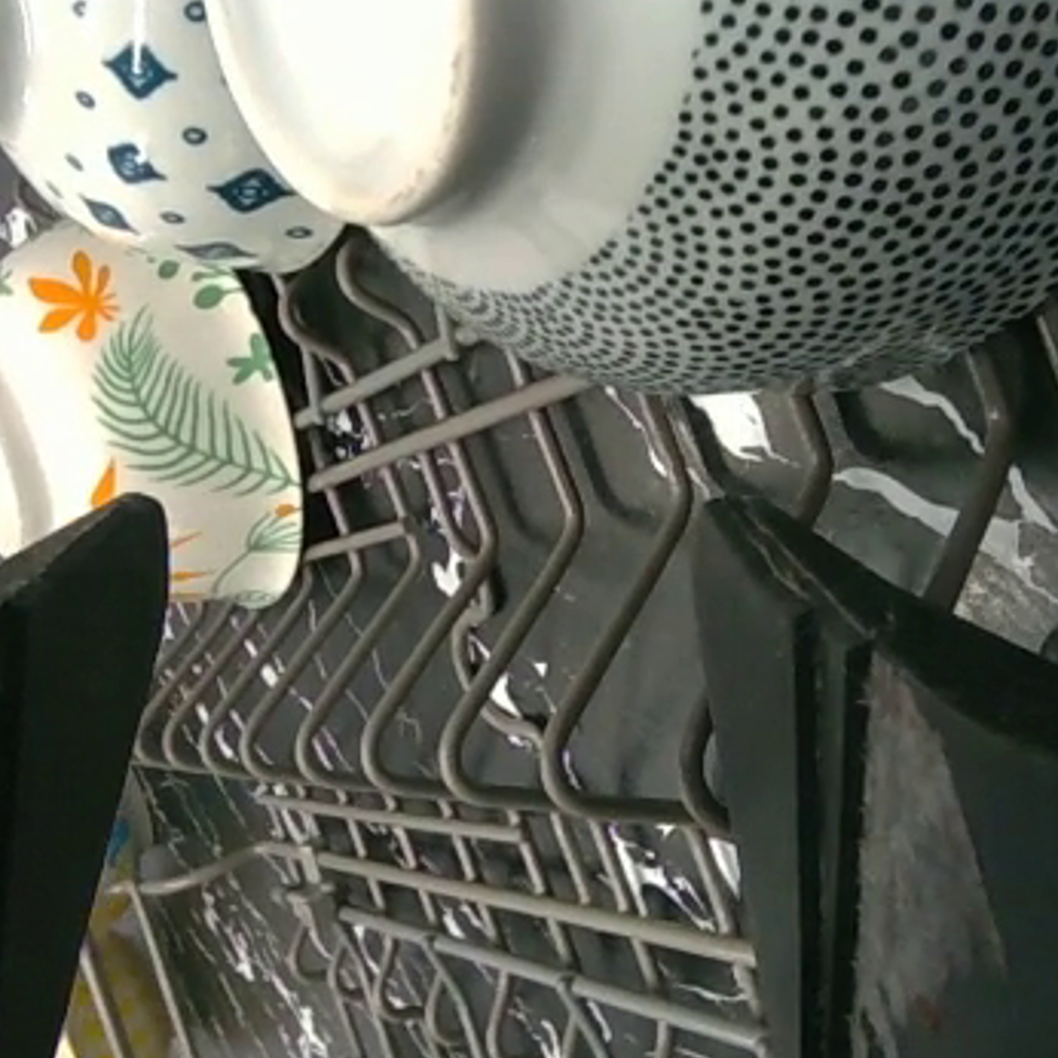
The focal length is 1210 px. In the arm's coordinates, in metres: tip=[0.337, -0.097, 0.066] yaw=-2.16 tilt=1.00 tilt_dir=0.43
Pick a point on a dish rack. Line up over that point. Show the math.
Dish rack: at (527, 554)
Going straight down, the gripper lands at: (729, 402)
Gap right in the picture ≈ -0.047 m
Gap up in the picture ≈ -0.052 m
Picture right, in the arm's axes = (cos(yaw), sin(yaw)) = (cos(-2.16), sin(-2.16)) = (-0.556, -0.831)
Picture up, in the arm's axes = (-sin(yaw), cos(yaw)) = (0.831, -0.556)
Move = gap right × picture right + gap up × picture up = -0.047 × (-0.556, -0.831) + (-0.052) × (0.831, -0.556) = (-0.017, 0.068) m
New position = tip + move = (0.337, -0.097) + (-0.017, 0.068) = (0.320, -0.029) m
Distance to move = √((-0.017)² + 0.068²) = 0.070 m
Already lined up (within 0.02 m)? 0.070 ≥ 0.02, so no
